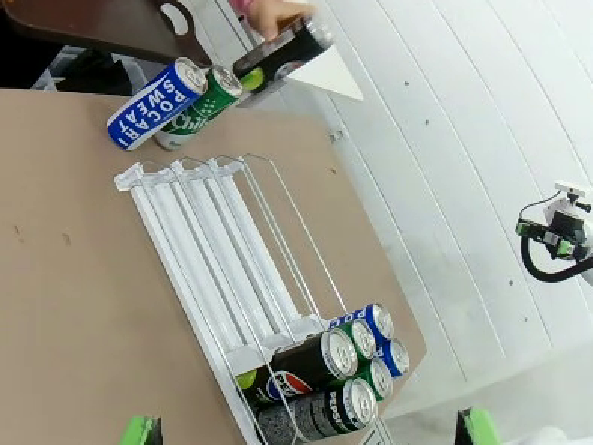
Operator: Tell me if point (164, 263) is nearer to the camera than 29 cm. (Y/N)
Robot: N.
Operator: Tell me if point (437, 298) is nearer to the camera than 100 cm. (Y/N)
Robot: N.
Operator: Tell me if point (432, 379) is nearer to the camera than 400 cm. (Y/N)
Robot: Y.
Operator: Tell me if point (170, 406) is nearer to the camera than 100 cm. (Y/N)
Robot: Y.
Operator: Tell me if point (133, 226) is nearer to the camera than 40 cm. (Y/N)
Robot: N.
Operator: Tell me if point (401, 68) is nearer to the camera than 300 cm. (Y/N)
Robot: Y.
